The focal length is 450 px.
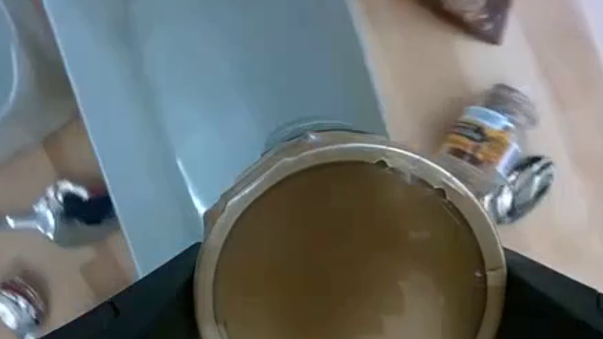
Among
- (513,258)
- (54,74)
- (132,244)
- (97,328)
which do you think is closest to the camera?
(97,328)

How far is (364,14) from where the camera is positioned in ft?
0.94

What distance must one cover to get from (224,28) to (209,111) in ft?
0.17

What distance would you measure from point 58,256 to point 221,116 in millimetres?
137

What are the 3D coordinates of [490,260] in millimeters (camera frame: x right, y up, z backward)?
(35, -17, -82)

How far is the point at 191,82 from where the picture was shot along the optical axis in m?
0.28

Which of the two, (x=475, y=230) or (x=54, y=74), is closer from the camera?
(x=475, y=230)

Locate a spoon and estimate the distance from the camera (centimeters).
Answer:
[527,180], 27.6 centimeters

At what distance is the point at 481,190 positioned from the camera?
0.865ft

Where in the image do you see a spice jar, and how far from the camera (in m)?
(347, 305), 0.082 m

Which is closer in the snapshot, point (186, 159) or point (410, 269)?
point (410, 269)

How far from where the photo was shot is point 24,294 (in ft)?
0.92

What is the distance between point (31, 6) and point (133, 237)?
0.17 metres

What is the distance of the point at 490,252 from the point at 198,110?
9.05 inches

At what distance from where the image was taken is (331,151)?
79 millimetres

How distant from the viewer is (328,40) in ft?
0.93

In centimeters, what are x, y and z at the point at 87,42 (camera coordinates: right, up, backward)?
(-12.2, 7.2, -25.9)

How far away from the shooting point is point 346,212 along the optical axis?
0.262ft

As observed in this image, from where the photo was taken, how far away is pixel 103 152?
0.719 ft
